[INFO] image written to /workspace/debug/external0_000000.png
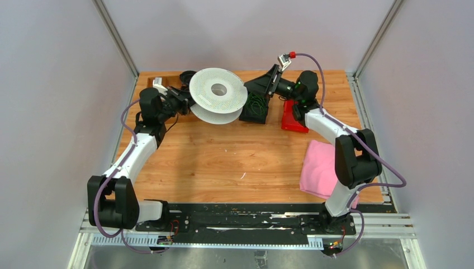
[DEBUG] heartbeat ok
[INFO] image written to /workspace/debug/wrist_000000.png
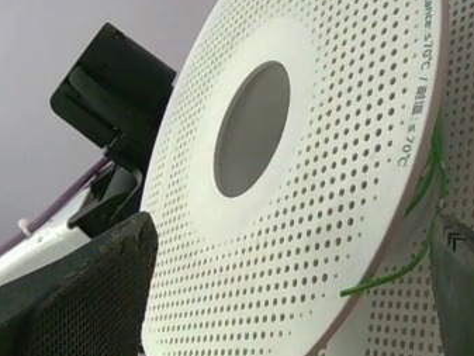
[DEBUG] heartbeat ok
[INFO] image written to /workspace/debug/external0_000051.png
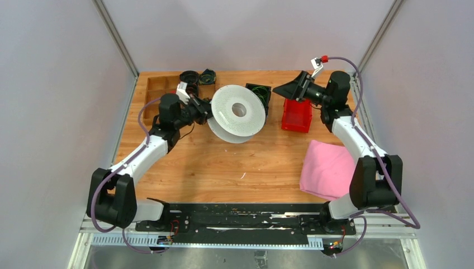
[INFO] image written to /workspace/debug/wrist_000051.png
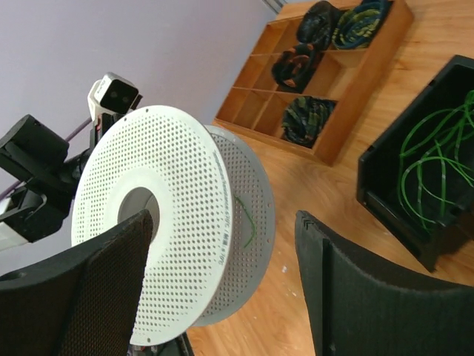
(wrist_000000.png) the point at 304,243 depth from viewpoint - 173 millimetres.
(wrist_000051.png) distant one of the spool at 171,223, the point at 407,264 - The point at 407,264.
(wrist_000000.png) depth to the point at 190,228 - 249 millimetres.
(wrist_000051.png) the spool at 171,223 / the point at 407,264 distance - 268 millimetres.
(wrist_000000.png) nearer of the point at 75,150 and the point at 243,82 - The point at 243,82.
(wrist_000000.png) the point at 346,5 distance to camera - 190 millimetres.
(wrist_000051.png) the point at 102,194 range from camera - 301 millimetres.
